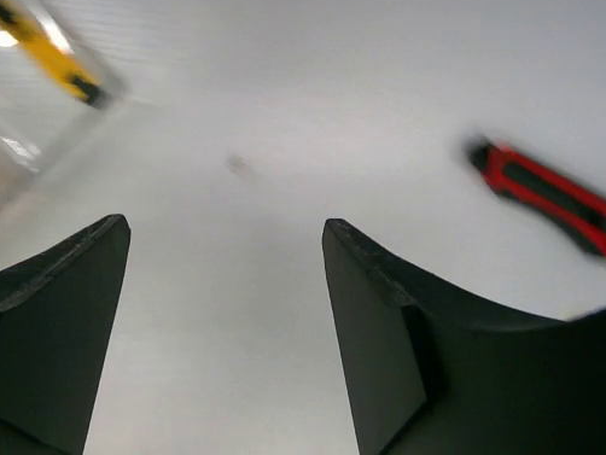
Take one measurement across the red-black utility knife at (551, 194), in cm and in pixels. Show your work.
Real span ~ 3.0 cm
Edges: (539, 214), (564, 175)
Span in the image = sqrt((564 - 539)**2 + (214 - 175)**2) = 46 px
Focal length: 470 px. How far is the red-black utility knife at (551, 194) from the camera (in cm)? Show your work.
Depth = focal length * real span / span in the image = 470 * 3.0 / 46 = 30.7 cm
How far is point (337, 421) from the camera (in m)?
0.322
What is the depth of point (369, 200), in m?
0.308
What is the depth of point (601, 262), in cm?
34.5
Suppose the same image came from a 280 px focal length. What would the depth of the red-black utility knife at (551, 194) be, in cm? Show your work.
Depth = focal length * real span / span in the image = 280 * 3.0 / 46 = 18.3 cm
